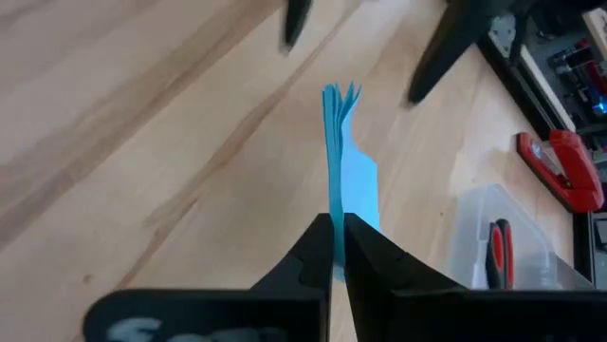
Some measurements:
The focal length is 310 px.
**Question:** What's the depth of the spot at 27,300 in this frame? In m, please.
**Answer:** Approximately 0.123 m

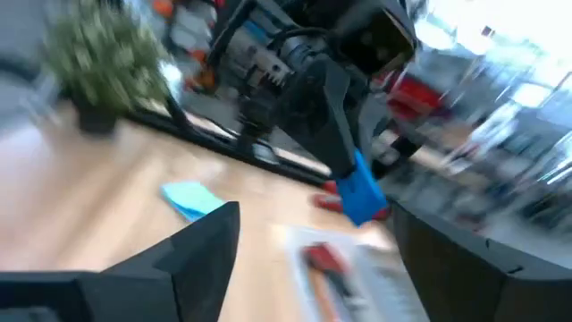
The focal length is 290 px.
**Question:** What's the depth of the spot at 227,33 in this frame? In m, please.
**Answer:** Approximately 0.184 m

